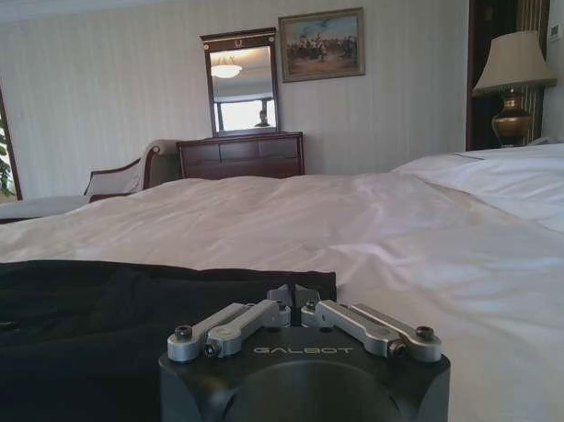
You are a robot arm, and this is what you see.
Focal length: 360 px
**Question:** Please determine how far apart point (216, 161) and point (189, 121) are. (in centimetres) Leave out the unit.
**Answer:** 73.7

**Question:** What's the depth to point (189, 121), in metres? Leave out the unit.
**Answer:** 3.753

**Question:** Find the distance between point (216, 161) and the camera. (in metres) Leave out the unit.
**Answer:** 3.327

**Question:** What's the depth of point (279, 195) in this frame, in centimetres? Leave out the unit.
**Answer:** 110.7

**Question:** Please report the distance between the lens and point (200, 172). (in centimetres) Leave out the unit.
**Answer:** 336.0

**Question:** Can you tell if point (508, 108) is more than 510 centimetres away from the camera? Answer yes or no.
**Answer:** no

